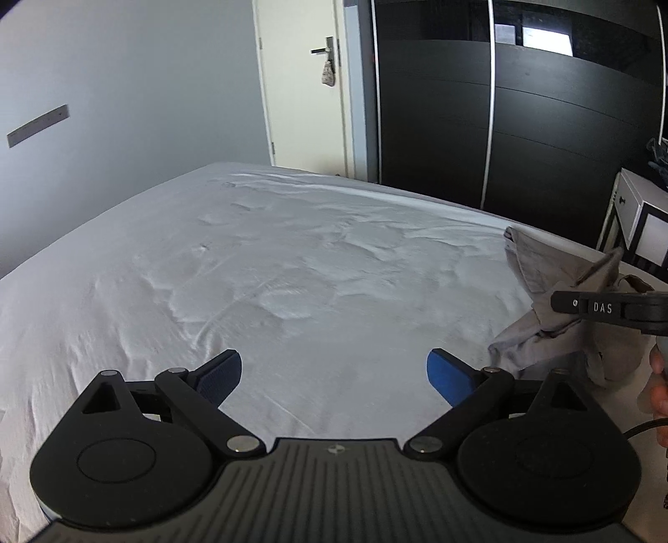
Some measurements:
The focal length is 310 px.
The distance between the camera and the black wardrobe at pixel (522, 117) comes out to 117 centimetres.
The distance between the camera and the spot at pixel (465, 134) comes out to 143 centimetres.
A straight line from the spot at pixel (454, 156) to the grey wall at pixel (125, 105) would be 203 centimetres long.
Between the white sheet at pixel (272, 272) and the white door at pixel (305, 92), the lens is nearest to the white sheet.
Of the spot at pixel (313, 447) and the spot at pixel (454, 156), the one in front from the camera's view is the spot at pixel (313, 447).
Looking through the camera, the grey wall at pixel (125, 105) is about 138 centimetres away.
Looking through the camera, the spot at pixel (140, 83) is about 139 centimetres away.
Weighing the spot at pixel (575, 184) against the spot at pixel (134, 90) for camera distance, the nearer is the spot at pixel (575, 184).
